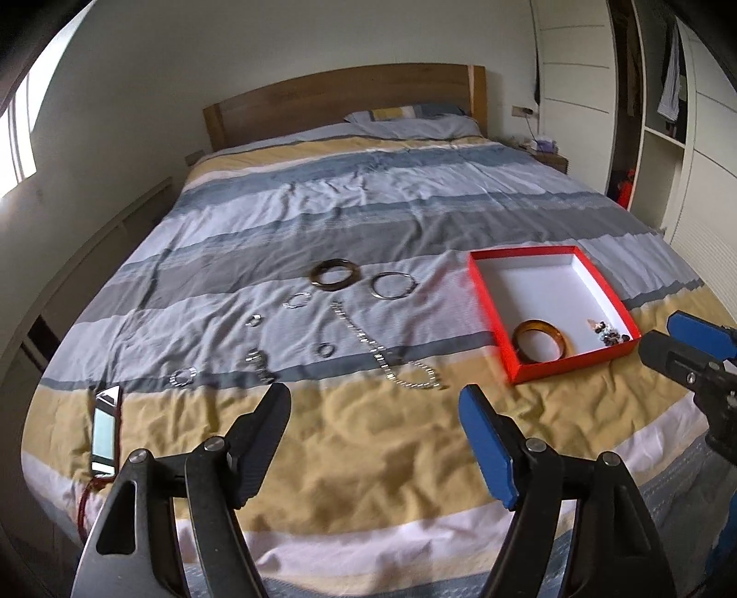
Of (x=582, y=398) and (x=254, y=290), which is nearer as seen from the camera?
(x=582, y=398)

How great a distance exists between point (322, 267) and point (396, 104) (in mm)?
1568

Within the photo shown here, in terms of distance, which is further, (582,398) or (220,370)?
(220,370)

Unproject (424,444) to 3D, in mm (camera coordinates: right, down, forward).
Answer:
(45, 119, 235)

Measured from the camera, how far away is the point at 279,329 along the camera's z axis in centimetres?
37.4

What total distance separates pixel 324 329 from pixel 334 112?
5.437ft

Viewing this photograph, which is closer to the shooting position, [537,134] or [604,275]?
[604,275]

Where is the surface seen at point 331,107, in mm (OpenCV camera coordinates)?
(-267, -1270, 1400)

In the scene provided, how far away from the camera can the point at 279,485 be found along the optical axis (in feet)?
0.70

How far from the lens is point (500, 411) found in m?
0.26

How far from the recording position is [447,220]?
0.56 meters

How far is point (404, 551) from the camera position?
0.16 metres

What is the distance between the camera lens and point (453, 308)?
0.37 metres

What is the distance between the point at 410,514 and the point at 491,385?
0.16m

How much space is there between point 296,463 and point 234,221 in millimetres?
694

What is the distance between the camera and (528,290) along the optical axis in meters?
0.38

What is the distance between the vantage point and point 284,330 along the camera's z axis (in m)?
0.37

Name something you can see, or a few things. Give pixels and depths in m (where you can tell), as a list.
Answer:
- chain (382, 353)
- phone (105, 426)
- dark bangle (332, 274)
- amber bangle (543, 339)
- striped bedspread (369, 206): 0.647 m
- red box (607, 295): 0.315 m
